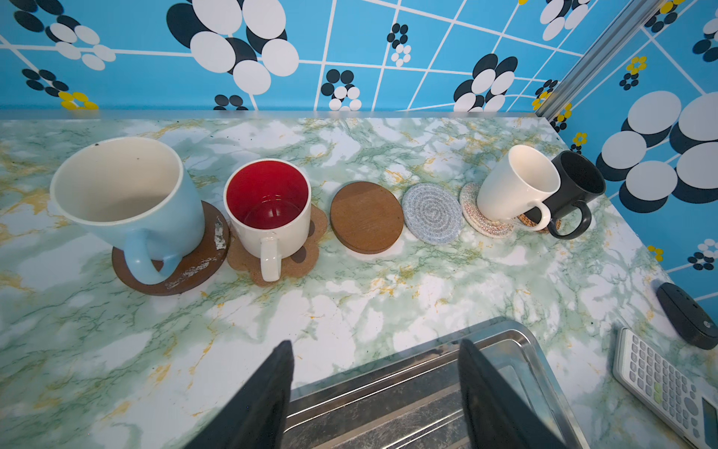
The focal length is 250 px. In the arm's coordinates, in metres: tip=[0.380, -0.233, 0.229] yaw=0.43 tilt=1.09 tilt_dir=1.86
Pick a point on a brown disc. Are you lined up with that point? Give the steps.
Brown disc: at (365, 212)
Where the gripper would land if lowered straight down: (319, 380)
Offset right in the image ≈ 0.044 m
Offset up in the image ≈ 0.197 m
Image right, in the arm's axes = (cos(yaw), sin(yaw)) = (cos(0.43), sin(0.43)) = (0.909, 0.417)
Image up, in the arm's axes = (-sin(yaw), cos(yaw)) = (-0.417, 0.909)
Move = offset right × image right + offset up × image up = 0.044 × (0.909, 0.417) + 0.197 × (-0.417, 0.909) = (-0.042, 0.197) m
Goal = tip + move = (0.380, -0.233) + (-0.042, 0.197) = (0.338, -0.036) m
Distance to move = √((-0.042)² + 0.197²) = 0.201 m
Lined up (within 0.02 m)? 0.201 ≥ 0.02, so no
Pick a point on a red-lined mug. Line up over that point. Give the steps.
Red-lined mug: at (267, 189)
Where the gripper would land if lowered straight down: (319, 380)
Offset right in the image ≈ -0.089 m
Offset up in the image ≈ 0.187 m
Image right, in the arm's axes = (cos(yaw), sin(yaw)) = (cos(0.43), sin(0.43)) = (0.909, 0.417)
Image up, in the arm's axes = (-sin(yaw), cos(yaw)) = (-0.417, 0.909)
Move = offset right × image right + offset up × image up = -0.089 × (0.909, 0.417) + 0.187 × (-0.417, 0.909) = (-0.159, 0.133) m
Goal = tip + move = (0.380, -0.233) + (-0.159, 0.133) = (0.221, -0.100) m
Distance to move = √((-0.159)² + 0.133²) = 0.207 m
Lined up already (within 0.02 m)? 0.207 ≥ 0.02, so no
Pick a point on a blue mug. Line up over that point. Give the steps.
Blue mug: at (123, 189)
Where the gripper would land if lowered straight down: (319, 380)
Offset right in the image ≈ -0.211 m
Offset up in the image ≈ 0.142 m
Image right, in the arm's axes = (cos(yaw), sin(yaw)) = (cos(0.43), sin(0.43)) = (0.909, 0.417)
Image up, in the arm's axes = (-sin(yaw), cos(yaw)) = (-0.417, 0.909)
Move = offset right × image right + offset up × image up = -0.211 × (0.909, 0.417) + 0.142 × (-0.417, 0.909) = (-0.251, 0.041) m
Goal = tip + move = (0.380, -0.233) + (-0.251, 0.041) = (0.129, -0.192) m
Distance to move = √((-0.251)² + 0.041²) = 0.254 m
Lined up already (within 0.02 m)? 0.254 ≥ 0.02, so no
